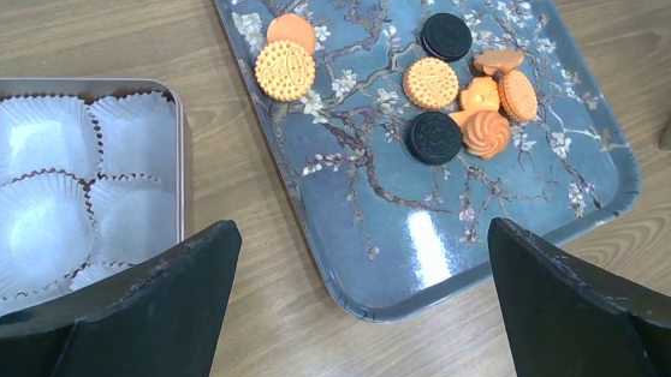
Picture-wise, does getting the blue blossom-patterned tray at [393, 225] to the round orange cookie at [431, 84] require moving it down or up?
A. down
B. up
B
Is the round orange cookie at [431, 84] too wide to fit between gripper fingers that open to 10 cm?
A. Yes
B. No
B
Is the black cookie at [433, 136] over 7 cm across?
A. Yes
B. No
B
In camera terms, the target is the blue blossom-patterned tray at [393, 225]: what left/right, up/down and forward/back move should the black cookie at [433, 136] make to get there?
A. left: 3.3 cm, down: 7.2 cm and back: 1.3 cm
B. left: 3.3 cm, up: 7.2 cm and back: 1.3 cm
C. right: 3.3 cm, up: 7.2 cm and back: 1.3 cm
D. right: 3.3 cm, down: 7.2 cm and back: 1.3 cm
A
